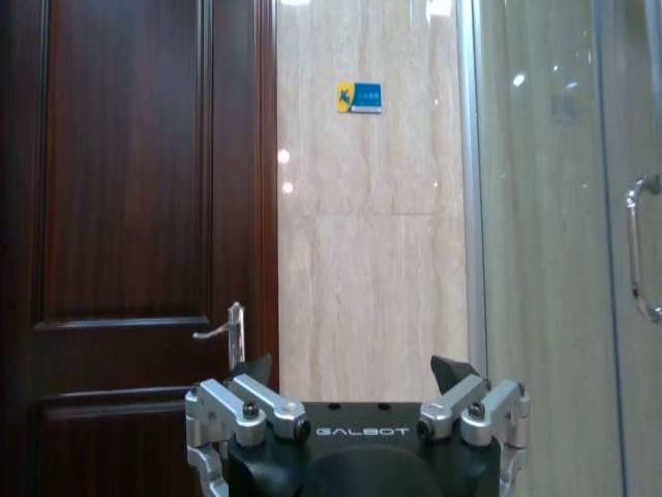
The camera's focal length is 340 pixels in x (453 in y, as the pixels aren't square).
### I need the actual distance from pixel (634, 364) to the wall at (367, 237), not the on-screen one. [centimeters] A rough figure will do. Answer 'unknown' if you can't see it.
roughly 56 cm

### how much farther is pixel (309, 375) compared to pixel (551, 42)
[centimeters] A rough figure will do.
18 cm, approximately.

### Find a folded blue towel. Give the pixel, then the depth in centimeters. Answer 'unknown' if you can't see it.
unknown

### Camera distance of pixel (360, 187) in centimeters? A rough figure will do.
Close to 91 cm.

